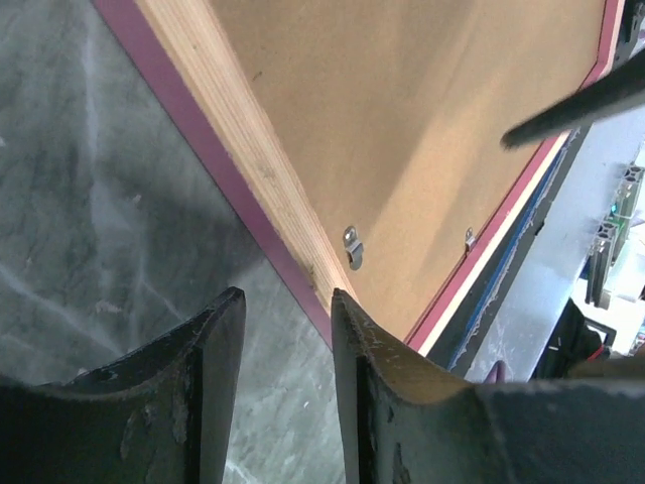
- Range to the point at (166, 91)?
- 4.1 inches
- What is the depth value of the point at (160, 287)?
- 5.2 inches
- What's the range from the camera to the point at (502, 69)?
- 9.5 inches
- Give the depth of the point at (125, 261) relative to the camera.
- 4.7 inches
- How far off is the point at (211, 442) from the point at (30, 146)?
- 3.0 inches
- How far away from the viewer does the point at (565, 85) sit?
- 13.3 inches
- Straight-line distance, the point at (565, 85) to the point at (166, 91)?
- 13.2 inches
